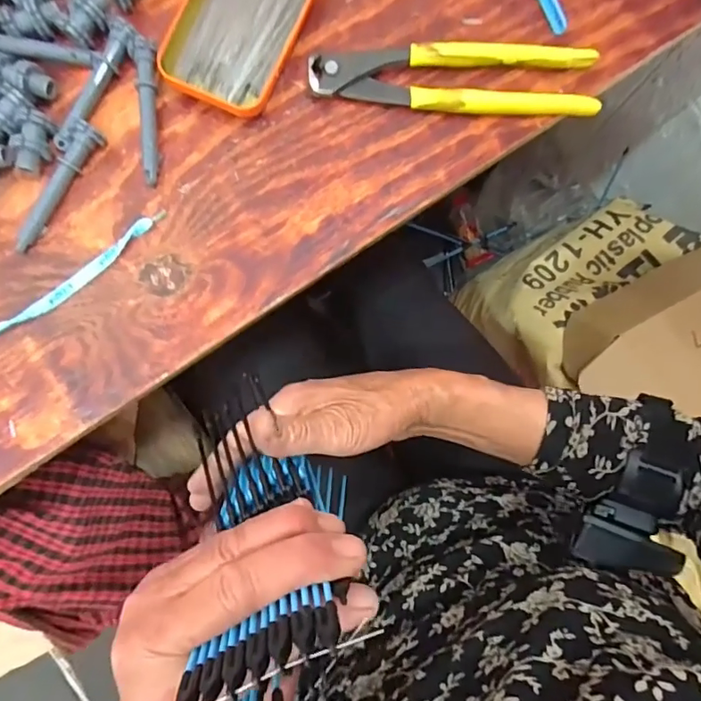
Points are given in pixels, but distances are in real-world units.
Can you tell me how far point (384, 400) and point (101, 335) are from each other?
0.634 ft

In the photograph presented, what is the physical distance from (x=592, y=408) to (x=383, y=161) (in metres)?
0.218

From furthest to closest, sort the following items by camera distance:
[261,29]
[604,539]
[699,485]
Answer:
1. [261,29]
2. [604,539]
3. [699,485]

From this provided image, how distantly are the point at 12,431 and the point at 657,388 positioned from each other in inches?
25.98

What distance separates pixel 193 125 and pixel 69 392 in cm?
20.3

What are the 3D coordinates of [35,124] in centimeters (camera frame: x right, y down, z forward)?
(-20.9, -15.0, 33.3)

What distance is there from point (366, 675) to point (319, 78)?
37.8 cm

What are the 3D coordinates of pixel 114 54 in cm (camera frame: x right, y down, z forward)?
(-16.4, -20.5, 34.8)

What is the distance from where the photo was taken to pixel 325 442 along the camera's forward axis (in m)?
0.283

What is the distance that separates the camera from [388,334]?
0.589 m

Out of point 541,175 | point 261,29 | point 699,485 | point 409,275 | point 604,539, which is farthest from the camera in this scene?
point 541,175

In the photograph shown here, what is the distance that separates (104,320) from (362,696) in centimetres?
27.6

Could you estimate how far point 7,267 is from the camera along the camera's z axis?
13.29 inches

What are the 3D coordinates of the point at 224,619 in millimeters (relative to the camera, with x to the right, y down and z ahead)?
(-45, 97, 180)

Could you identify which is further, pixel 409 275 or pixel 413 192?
pixel 409 275

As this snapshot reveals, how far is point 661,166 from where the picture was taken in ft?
2.981

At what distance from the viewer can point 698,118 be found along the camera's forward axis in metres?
0.793

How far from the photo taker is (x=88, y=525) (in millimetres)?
599

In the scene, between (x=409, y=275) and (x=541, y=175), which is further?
(x=541, y=175)

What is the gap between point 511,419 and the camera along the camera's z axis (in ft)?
1.061

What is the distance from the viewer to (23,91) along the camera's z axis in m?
0.335

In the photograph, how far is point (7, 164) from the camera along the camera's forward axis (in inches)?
13.24
